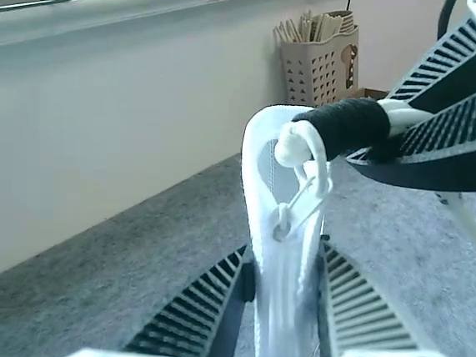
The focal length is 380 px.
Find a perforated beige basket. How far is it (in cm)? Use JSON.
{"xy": [319, 69], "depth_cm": 72.0}
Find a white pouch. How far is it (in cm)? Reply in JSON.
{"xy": [286, 265], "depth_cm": 12.8}
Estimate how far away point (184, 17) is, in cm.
58.7
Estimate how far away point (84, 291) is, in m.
0.422
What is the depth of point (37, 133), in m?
0.483
